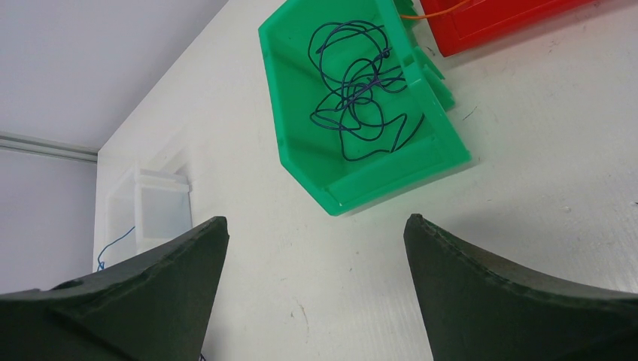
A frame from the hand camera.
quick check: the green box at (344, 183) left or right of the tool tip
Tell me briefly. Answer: Confirmed: right.
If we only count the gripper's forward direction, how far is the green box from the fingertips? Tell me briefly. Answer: Still 3.1 inches.
